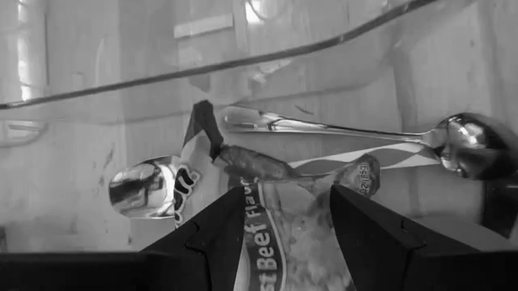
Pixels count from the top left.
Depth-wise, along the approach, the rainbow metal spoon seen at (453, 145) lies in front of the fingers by three centimetres.
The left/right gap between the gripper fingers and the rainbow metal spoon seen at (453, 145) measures nine centimetres to the right.
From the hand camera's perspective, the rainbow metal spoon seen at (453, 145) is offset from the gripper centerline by one centimetre up.
